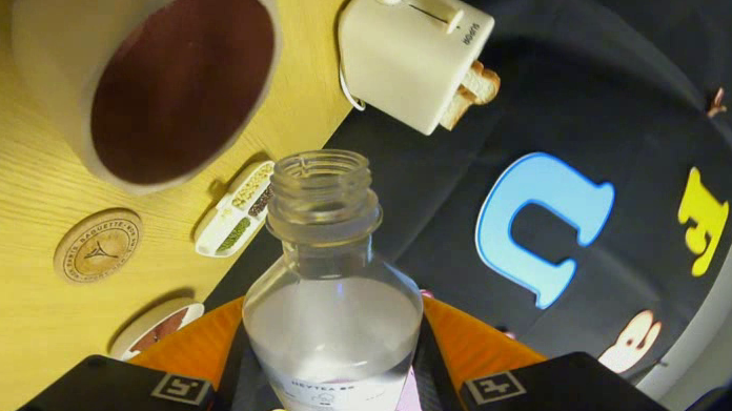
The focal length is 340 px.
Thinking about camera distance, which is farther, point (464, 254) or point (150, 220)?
point (464, 254)

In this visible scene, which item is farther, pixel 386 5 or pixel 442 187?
pixel 442 187

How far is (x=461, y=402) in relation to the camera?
7.5 centimetres

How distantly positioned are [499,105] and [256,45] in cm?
70.0

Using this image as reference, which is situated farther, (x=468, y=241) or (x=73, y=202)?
(x=468, y=241)

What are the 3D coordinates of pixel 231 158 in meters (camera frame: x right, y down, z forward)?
(-0.153, -0.059, 0.369)

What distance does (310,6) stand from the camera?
29.6 cm

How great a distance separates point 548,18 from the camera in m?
0.754

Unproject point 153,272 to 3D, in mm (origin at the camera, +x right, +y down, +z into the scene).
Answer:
(-259, 107, 363)

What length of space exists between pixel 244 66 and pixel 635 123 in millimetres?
1004

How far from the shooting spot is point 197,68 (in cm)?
11.7

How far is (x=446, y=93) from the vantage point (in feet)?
1.189

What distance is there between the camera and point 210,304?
2.042 feet

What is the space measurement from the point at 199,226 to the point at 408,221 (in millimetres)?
384

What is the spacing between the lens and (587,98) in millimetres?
712

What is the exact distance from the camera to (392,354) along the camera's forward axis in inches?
4.07

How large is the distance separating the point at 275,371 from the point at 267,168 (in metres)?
0.373
